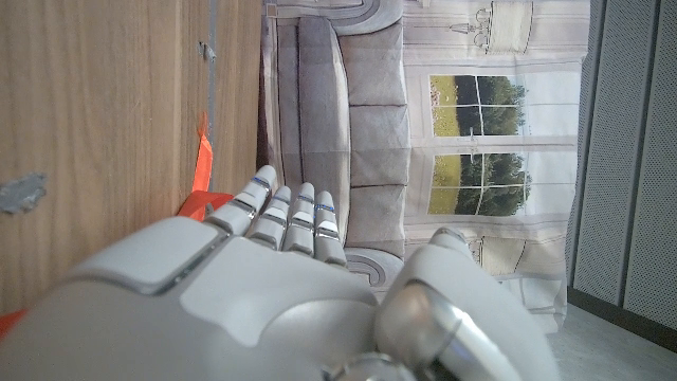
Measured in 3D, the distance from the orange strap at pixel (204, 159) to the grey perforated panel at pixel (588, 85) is 1746 millimetres.
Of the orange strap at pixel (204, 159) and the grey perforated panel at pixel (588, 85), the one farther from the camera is the grey perforated panel.
